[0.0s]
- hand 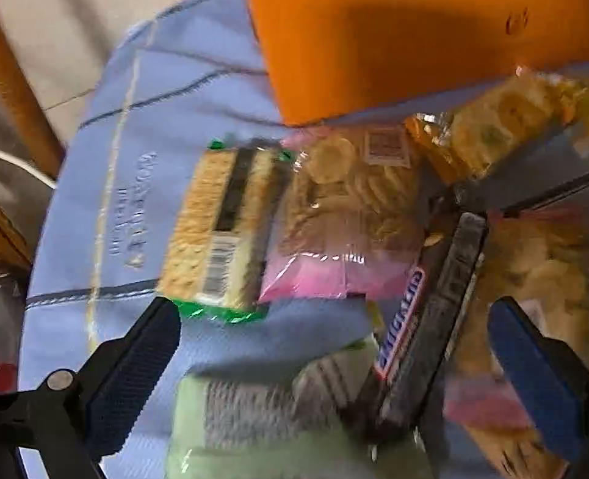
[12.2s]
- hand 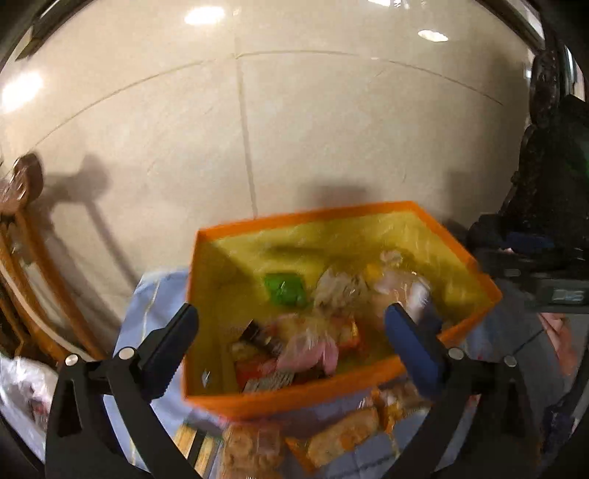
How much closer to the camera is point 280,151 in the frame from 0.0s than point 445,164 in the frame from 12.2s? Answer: 8.0 cm
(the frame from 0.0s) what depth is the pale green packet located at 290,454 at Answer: 12.8 cm
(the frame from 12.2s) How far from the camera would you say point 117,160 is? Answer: 24.6 cm
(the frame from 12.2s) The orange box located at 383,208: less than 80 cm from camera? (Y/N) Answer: Y
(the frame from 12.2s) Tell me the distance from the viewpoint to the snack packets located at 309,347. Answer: 21.6 cm
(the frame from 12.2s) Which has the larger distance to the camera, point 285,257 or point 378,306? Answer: point 285,257
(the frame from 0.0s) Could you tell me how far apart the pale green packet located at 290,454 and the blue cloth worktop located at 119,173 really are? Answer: 21.9 cm
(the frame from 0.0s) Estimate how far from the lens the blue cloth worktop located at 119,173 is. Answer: 25.4 cm
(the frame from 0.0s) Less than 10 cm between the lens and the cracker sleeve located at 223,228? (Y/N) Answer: N
